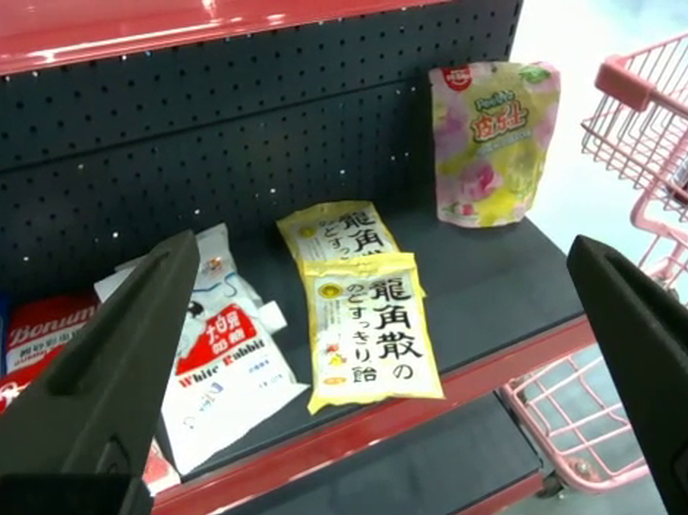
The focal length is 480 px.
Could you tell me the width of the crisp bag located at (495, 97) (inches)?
roughly 6.0 in

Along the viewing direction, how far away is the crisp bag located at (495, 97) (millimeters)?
roughly 582 mm

